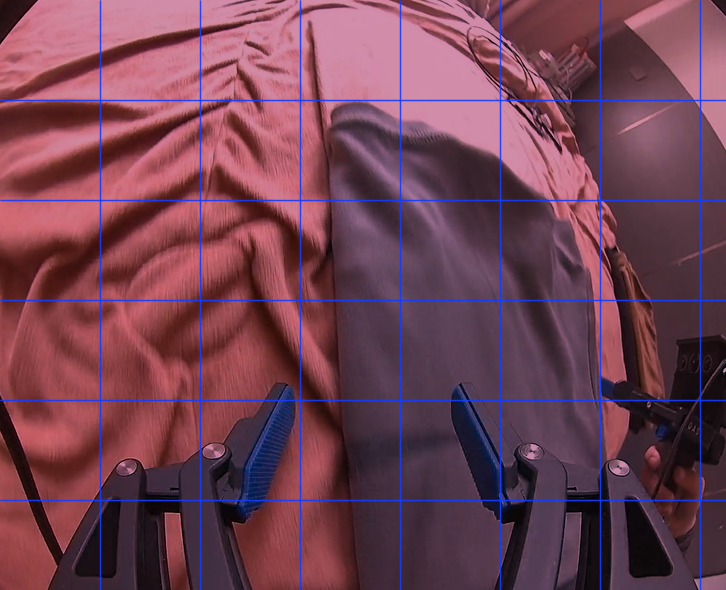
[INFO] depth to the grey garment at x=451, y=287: 15.7 centimetres
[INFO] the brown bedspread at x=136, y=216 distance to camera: 10.2 centimetres
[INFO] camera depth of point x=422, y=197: 16.8 centimetres
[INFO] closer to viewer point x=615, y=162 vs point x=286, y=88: point x=286, y=88
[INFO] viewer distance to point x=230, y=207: 12.7 centimetres
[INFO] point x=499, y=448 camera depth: 7.4 centimetres
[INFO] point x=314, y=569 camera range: 9.3 centimetres
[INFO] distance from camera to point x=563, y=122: 58.0 centimetres
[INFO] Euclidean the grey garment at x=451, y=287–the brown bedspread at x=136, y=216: 14.9 centimetres
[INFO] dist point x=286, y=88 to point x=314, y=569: 26.2 centimetres
